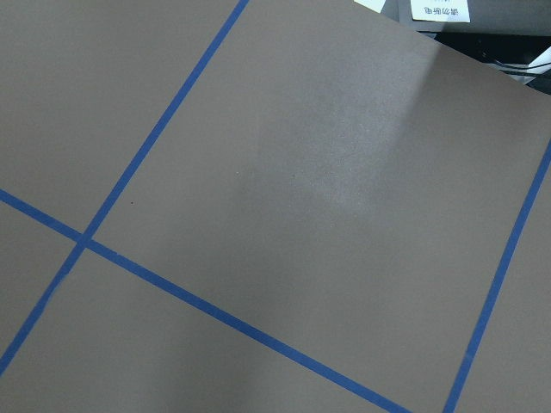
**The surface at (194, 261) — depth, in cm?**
41.0

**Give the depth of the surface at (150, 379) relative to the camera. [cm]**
38.3

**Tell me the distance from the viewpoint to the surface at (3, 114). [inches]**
17.0

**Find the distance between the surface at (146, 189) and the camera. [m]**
0.424

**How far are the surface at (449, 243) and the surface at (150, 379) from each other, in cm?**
33.8

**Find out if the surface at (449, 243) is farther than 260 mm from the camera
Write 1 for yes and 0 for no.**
1

